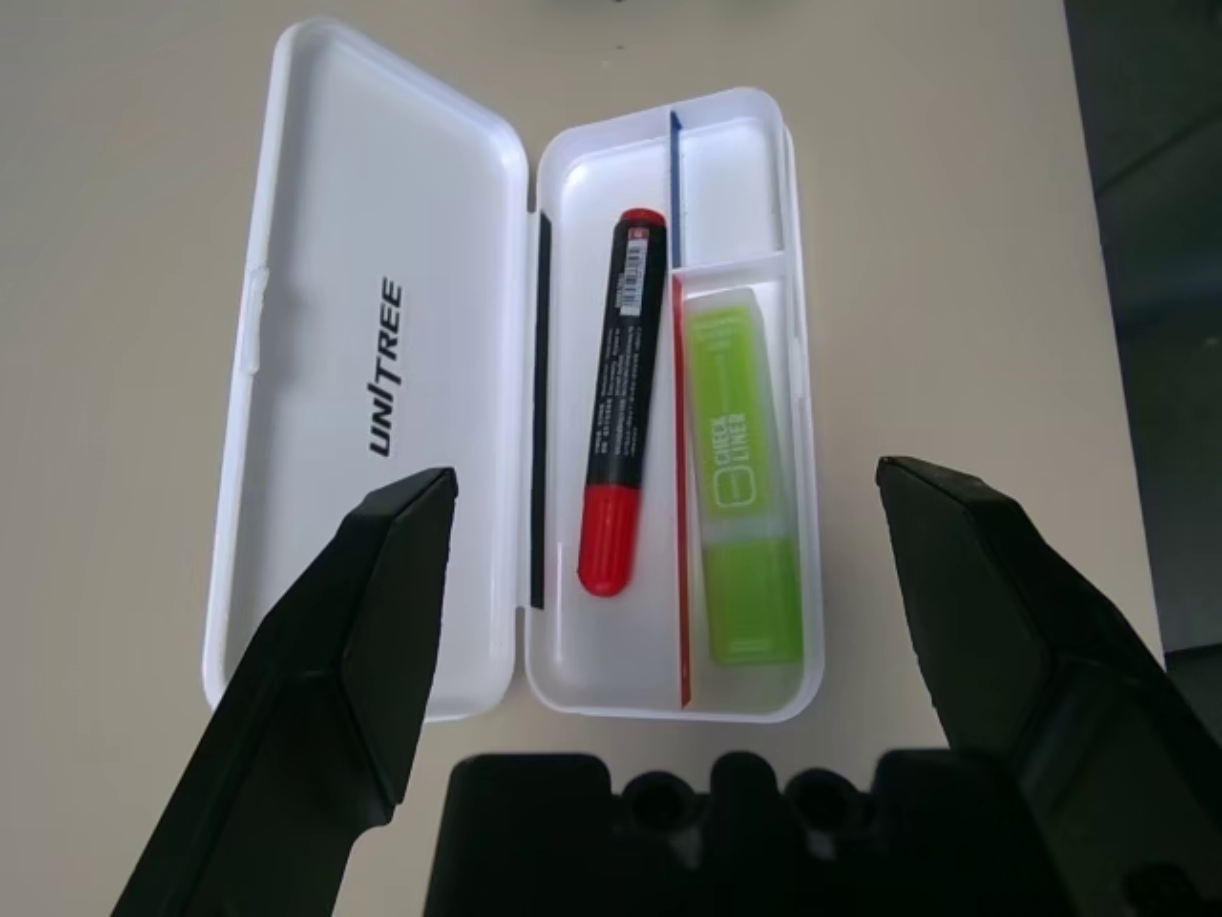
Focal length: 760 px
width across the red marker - 1.8 cm.
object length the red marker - 12.5 cm.
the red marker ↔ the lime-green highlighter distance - 4.2 cm.
